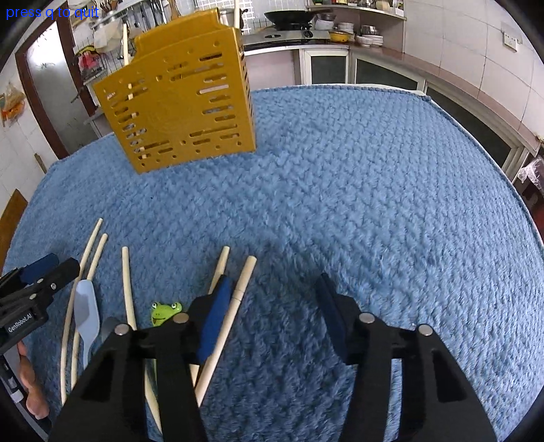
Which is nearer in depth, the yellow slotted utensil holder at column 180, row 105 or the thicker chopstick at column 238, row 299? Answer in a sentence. The nearer one is the thicker chopstick.
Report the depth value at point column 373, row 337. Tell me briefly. 0.064 metres, roughly.
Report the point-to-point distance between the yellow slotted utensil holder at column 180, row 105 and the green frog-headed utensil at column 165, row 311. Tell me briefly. Somewhere around 0.174 metres.
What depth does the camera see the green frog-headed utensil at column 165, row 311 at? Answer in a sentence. It's roughly 0.110 metres from the lens.
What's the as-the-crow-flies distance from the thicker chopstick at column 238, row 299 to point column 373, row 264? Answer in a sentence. I get 0.090 metres.
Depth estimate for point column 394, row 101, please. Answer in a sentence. That's 0.286 metres.
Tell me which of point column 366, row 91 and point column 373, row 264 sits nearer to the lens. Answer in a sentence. That's point column 373, row 264.
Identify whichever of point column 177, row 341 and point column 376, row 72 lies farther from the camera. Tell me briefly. Point column 376, row 72, I'd say.
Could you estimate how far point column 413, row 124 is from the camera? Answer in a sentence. I'd say 0.237 metres.
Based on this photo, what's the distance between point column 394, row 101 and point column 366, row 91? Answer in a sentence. They're about 0.058 metres apart.
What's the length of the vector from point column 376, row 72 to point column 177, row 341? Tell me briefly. Looks like 1.257 metres.
